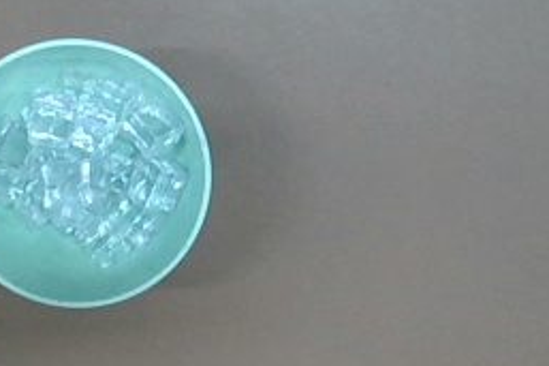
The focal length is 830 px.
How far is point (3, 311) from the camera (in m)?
0.478
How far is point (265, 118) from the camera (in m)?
0.458
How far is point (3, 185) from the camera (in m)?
0.427
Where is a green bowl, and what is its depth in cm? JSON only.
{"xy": [37, 262], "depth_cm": 43.4}
